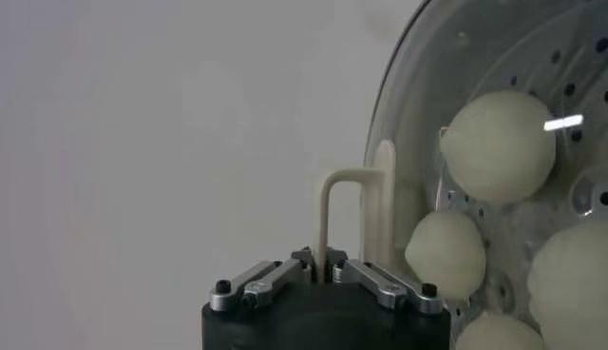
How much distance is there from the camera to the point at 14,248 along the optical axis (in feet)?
1.71

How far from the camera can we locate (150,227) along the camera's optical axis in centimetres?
52.8

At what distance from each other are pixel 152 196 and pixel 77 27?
0.33 metres

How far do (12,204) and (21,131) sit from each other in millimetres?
124

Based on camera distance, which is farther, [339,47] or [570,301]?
[339,47]

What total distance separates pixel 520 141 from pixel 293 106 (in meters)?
0.39

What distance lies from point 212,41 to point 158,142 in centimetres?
20.0

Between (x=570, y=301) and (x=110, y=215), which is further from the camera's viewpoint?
(x=110, y=215)

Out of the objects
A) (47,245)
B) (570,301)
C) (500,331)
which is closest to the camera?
(570,301)

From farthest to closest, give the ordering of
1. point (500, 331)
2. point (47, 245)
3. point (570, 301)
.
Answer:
point (47, 245) > point (500, 331) > point (570, 301)

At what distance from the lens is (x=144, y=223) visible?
52.8 centimetres

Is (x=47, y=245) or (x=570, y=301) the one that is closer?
(x=570, y=301)

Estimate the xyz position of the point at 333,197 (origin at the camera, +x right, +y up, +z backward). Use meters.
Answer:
(0.049, -0.037, -0.544)

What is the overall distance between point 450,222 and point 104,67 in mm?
597

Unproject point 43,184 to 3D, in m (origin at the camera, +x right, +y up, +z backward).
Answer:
(-0.449, -0.015, -0.529)

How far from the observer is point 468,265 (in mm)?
245

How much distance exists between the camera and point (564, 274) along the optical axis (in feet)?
0.44

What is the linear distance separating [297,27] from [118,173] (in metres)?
0.40

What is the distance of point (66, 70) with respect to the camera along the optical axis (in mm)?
541

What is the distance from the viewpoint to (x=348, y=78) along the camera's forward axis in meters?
0.55

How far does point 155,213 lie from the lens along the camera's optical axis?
530 millimetres

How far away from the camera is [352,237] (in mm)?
537

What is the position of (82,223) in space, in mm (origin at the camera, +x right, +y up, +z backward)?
(-380, -81, -527)
